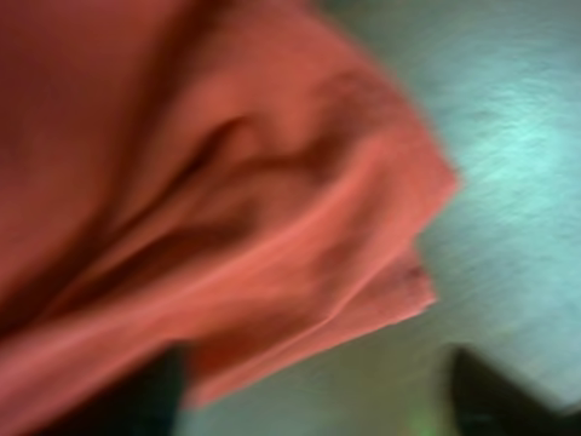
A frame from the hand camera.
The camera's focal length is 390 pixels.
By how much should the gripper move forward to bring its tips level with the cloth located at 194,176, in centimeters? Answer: 6.8cm
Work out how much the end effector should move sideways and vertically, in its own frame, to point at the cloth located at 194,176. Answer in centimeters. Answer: left by 4.6cm and up by 2.4cm
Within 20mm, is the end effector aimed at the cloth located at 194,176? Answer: nope
